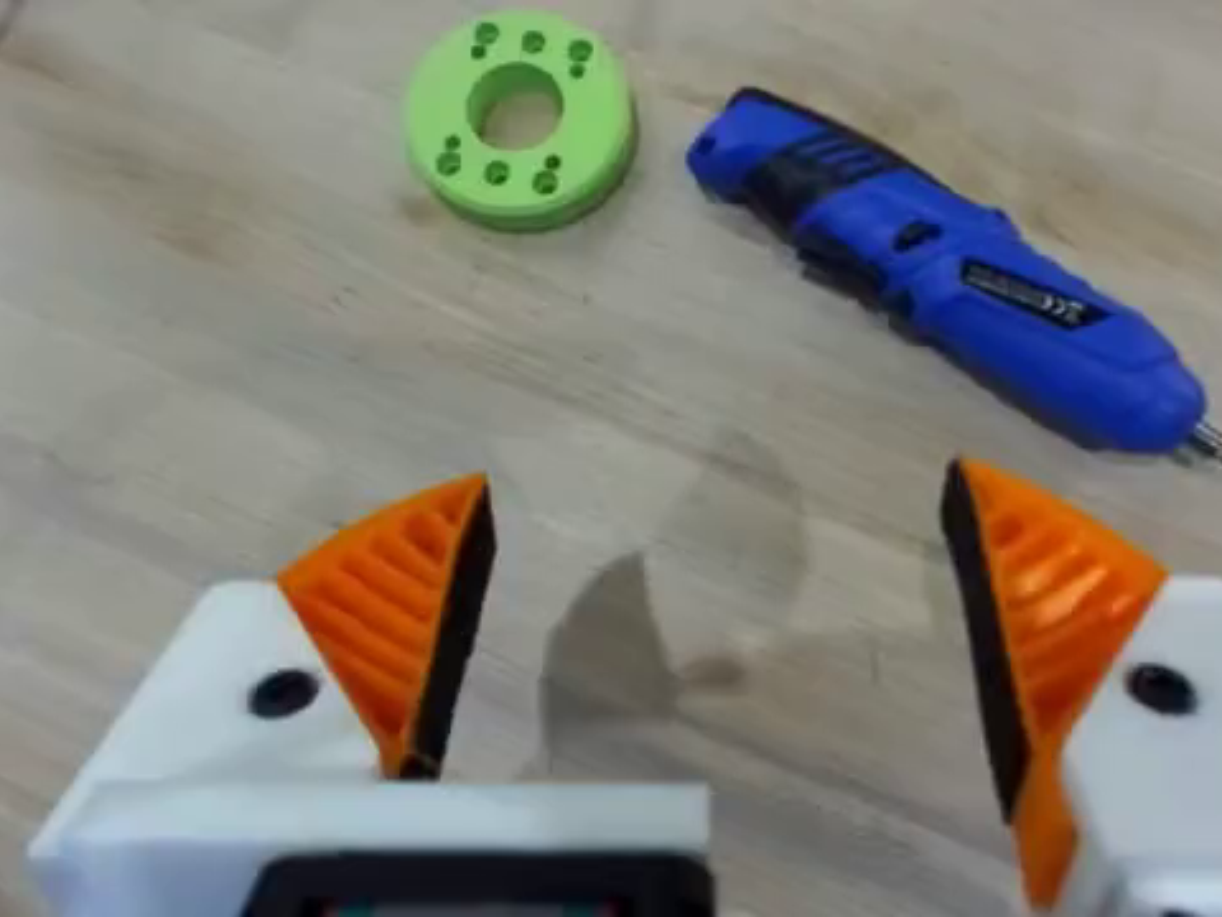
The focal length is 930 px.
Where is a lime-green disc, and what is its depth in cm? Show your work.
Position in the image: (523, 189)
Edge pixels: (406, 120), (632, 120)
Size in pixels = 632 − 406 = 226 px
True size ≈ 8.8 cm
Depth = focal length × true size ÷ size in pixels = 930 × 8.8 ÷ 226 = 36.2 cm
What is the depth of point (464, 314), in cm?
36.8
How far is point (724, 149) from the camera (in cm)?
34.5
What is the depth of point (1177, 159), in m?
0.376
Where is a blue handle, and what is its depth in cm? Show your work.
Position in the image: (920, 250)
Edge pixels: (720, 117), (1192, 429)
Size in pixels = √((1192 − 720)² + (429 − 117)²) = 566 px
True size ≈ 19.9 cm
Depth = focal length × true size ÷ size in pixels = 930 × 19.9 ÷ 566 = 32.7 cm
